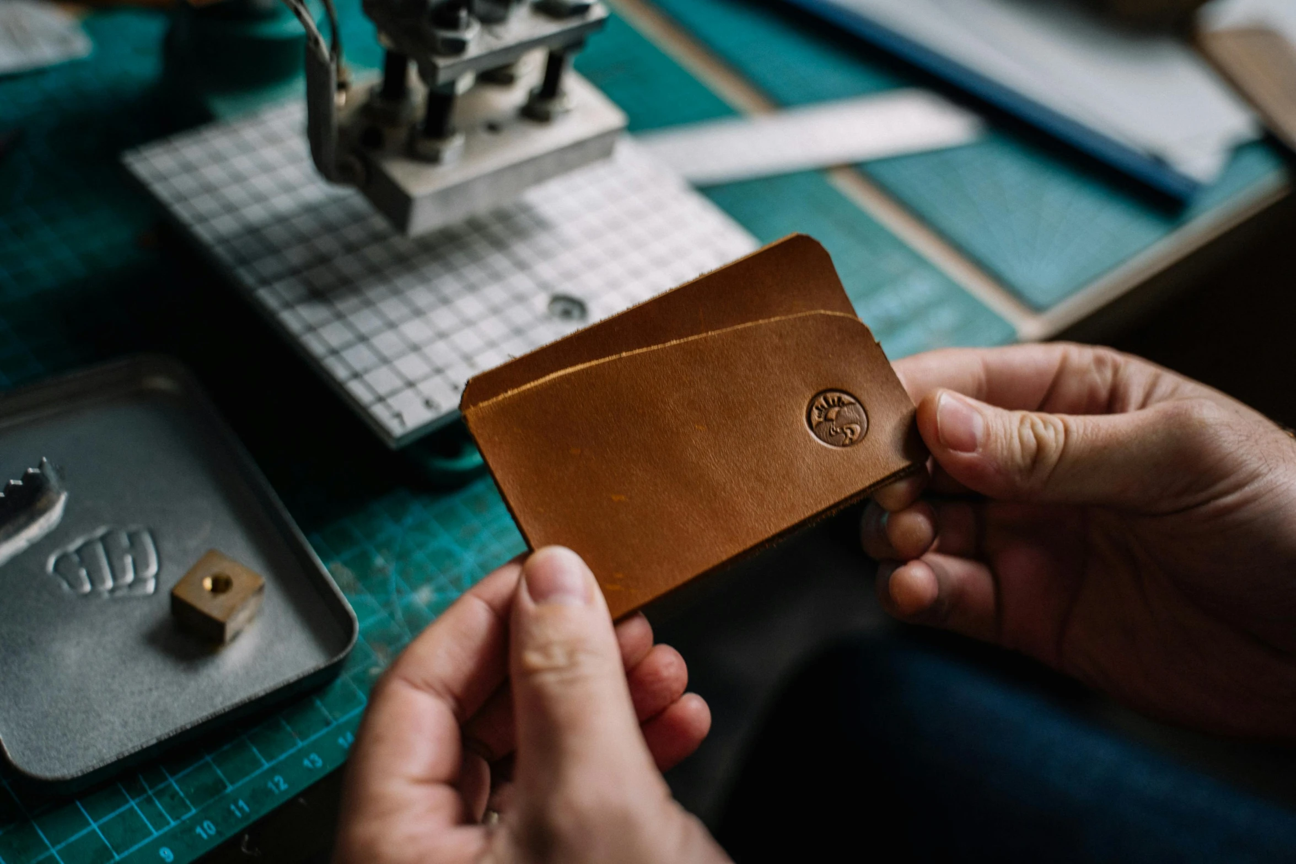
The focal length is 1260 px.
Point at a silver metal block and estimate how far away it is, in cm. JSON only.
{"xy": [491, 156], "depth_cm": 35.1}
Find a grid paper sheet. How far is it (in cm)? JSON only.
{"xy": [430, 279], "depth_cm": 37.2}
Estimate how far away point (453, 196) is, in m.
0.34
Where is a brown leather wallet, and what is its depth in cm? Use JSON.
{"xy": [698, 425], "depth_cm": 29.8}
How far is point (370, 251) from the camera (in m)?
0.38
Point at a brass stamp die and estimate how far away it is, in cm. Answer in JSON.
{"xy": [216, 597], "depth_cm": 29.9}
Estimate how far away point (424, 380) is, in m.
0.34
